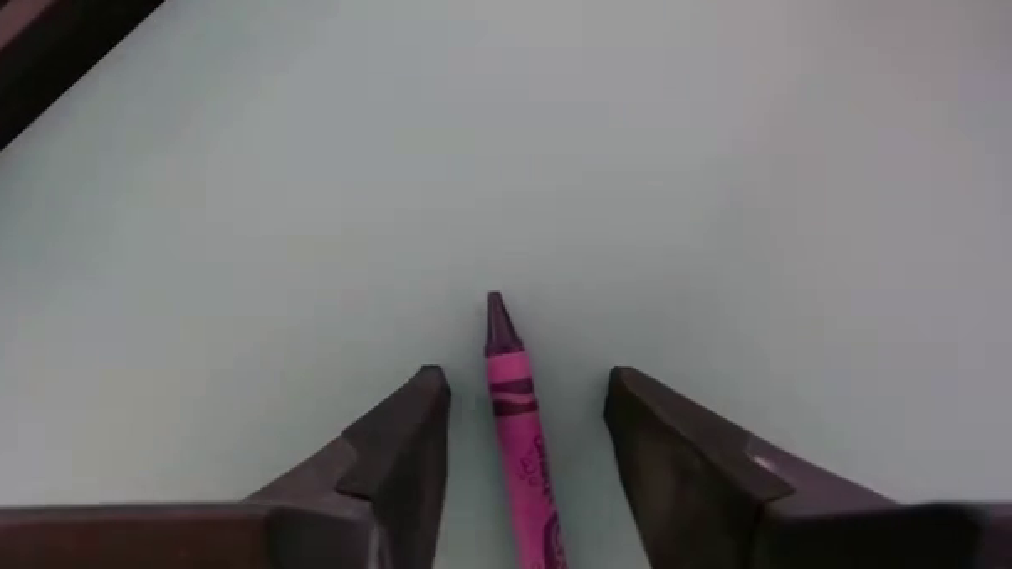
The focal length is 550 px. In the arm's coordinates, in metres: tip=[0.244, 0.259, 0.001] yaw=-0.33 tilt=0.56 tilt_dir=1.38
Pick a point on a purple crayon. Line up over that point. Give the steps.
Purple crayon: at (517, 447)
Spot straight below the gripper: (530, 393)
Offset right in the image ≈ -0.003 m
Offset up in the image ≈ -0.010 m
Image right, in the arm's axes = (cos(yaw), sin(yaw)) = (cos(-0.33), sin(-0.33)) = (0.946, -0.324)
Image up, in the arm's axes = (-sin(yaw), cos(yaw)) = (0.324, 0.946)
Move = offset right · image right + offset up · image up = -0.003 · (0.946, -0.324) + (-0.010) · (0.324, 0.946) = (-0.006, -0.008) m
Goal = tip + move = (0.244, 0.259) + (-0.006, -0.008) = (0.238, 0.251) m
Distance to move = √((-0.006)² + (-0.008)²) = 0.010 m
Already lined up (within 0.02 m)? 0.010 < 0.02, so yes
